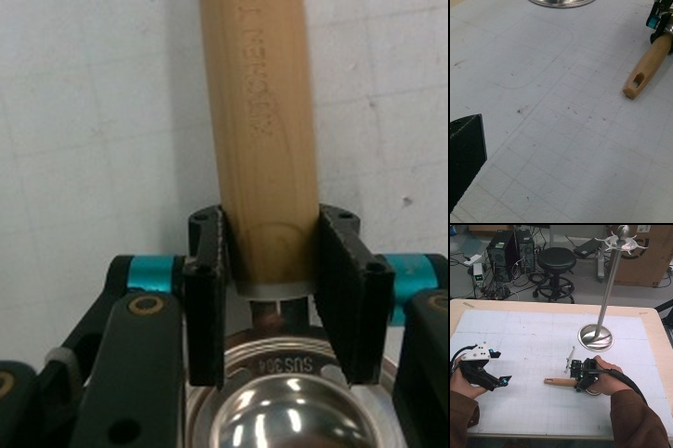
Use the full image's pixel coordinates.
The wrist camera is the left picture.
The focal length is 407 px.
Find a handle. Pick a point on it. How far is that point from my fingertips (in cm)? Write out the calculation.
Where the fingertips would meet: at (259, 247), depth ≈ 11.2 cm
Handle: at (262, 112), depth ≈ 7.7 cm
Forward = object depth - fingertip depth = 7.7 - 11.2 = -3.5 cm
Right of the fingertips ≈ -0.2 cm
Down from the fingertips ≈ -2.8 cm
Straight-line distance = √(forward² + right² + down²) = √((-3.5)² + (-0.2)² + (-2.8)²) = 4.5 cm
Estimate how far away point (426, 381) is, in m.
0.061
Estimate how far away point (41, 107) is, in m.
0.104
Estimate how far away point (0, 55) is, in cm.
10.2
